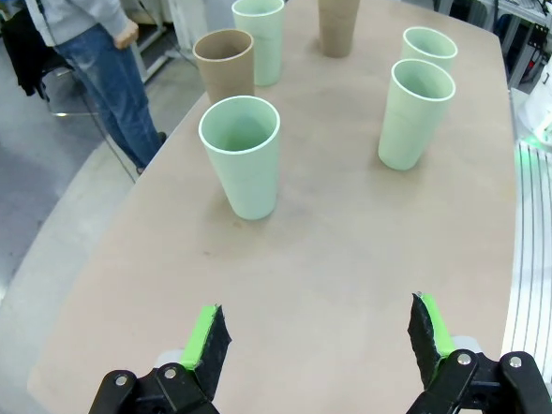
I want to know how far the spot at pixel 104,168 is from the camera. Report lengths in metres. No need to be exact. Roughly 1.78 metres from the viewpoint.
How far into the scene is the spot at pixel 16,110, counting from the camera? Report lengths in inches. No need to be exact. 85 inches from the camera.
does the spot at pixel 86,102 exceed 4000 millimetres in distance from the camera No.
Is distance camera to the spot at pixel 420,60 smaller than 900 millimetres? Yes.
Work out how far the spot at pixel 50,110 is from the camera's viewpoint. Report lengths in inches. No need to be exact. 82 inches.
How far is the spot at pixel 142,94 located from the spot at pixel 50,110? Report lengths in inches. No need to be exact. Around 58 inches, point to point.
